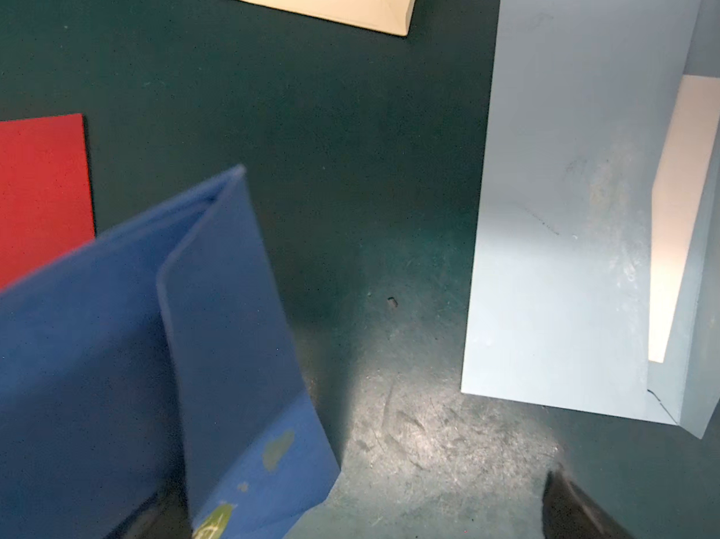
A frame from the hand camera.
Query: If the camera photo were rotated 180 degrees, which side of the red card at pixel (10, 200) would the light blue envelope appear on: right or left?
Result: left
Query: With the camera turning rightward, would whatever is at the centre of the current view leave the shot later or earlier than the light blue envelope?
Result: earlier
